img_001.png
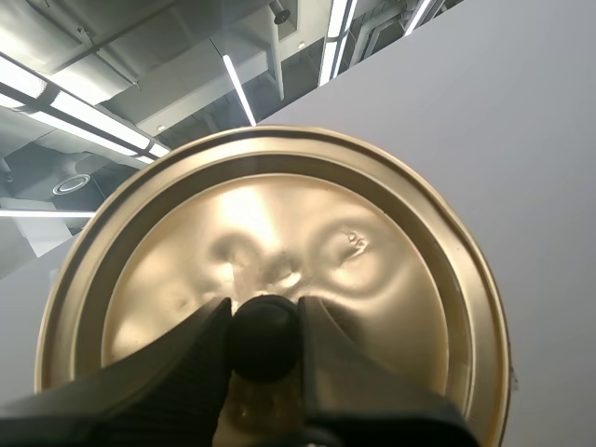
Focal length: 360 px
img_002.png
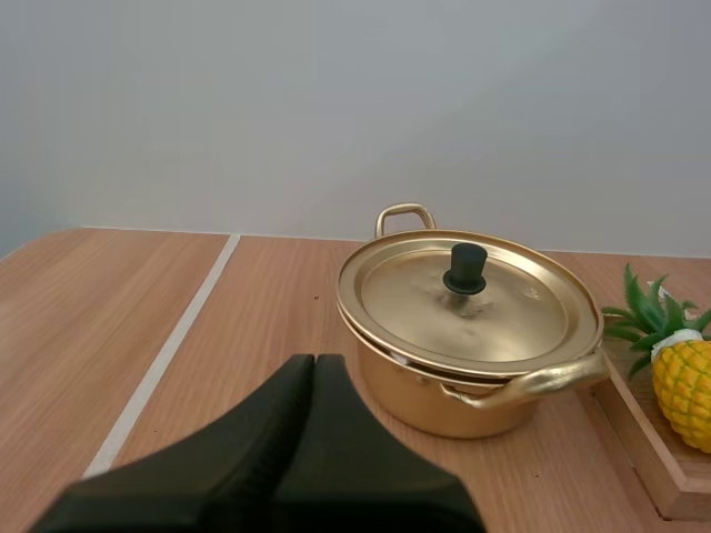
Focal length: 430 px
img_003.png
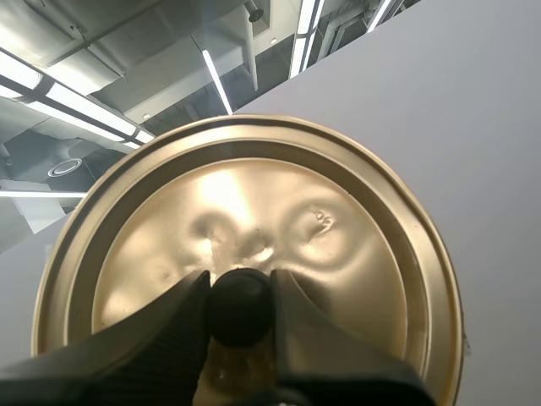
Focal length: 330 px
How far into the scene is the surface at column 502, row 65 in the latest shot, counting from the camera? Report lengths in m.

0.44 m

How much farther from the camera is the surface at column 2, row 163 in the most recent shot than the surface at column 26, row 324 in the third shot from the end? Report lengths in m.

1.88 m

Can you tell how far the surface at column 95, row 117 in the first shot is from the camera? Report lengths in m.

1.34 m

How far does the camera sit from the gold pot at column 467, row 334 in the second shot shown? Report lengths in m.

0.25 m

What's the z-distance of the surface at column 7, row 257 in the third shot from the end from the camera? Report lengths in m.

2.02 m

